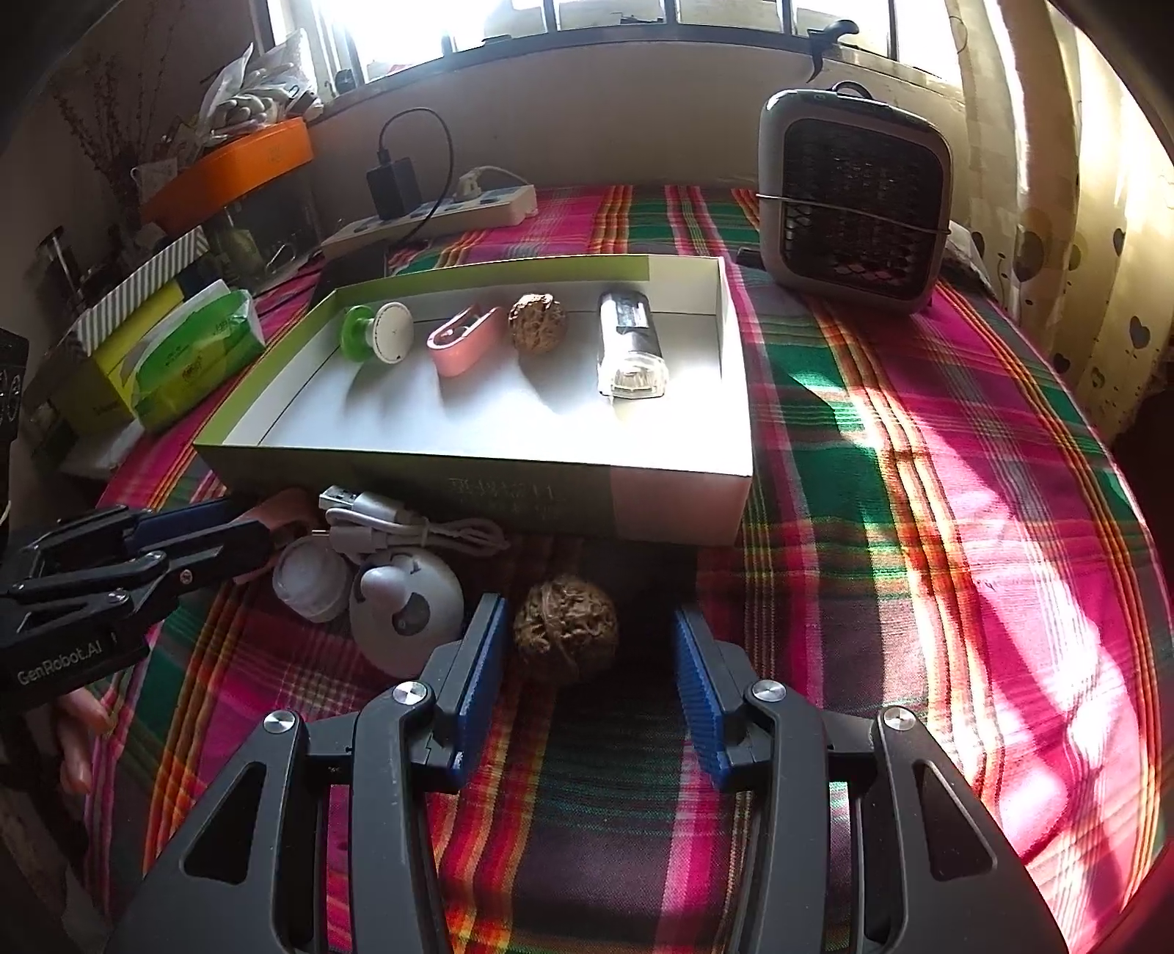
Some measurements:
Query: Okay, the round white gadget at <405, 594> versus the box at <515, 442>: which one's closer to the camera?
Result: the round white gadget
Query: how wide the walnut at <536, 316> is? Round it. Don't use digits.
Result: one inch
Query: Along the viewing direction, how far away is the walnut at <536, 316>? Round it. Don't use digits.
Result: eight inches
Query: Measure how far the round white gadget at <405, 594> and the box at <515, 442> are from each other. Round it. Don't use digits.
Result: three inches
